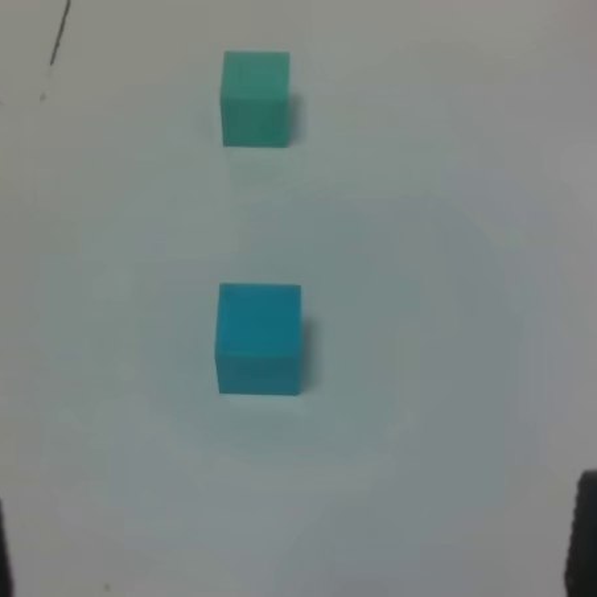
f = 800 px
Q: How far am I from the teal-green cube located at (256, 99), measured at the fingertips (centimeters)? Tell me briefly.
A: It's 38.9 cm.
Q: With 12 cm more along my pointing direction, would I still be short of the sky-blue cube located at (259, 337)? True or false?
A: true
